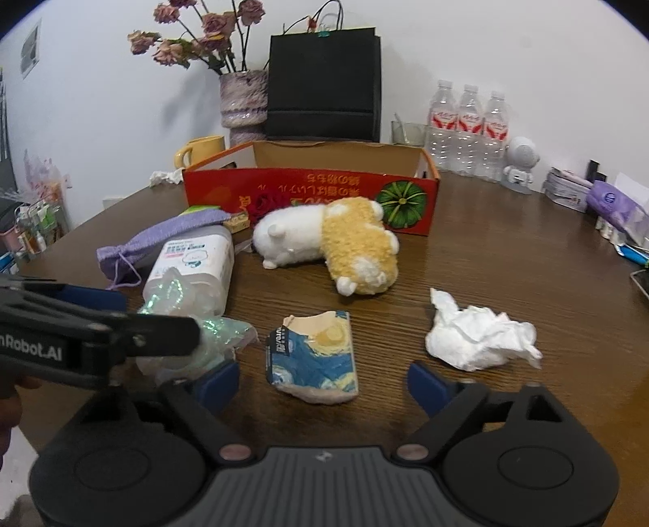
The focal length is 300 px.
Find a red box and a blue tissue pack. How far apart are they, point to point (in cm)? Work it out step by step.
Red box: pixel (312, 191), depth ≈ 33.4 cm
Blue tissue pack: pixel (314, 357), depth ≈ 16.6 cm
Gap across the image ≈ 15.2 cm
Depth gap = 33.4 - 16.6 = 16.8 cm
Distance = √(gap across the image² + depth gap²) = √(15.2² + 16.8²) = 22.7 cm
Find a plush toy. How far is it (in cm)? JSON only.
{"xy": [329, 243], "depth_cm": 24.3}
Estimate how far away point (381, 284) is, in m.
0.227
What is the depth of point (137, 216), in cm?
42.4
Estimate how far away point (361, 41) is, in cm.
45.8
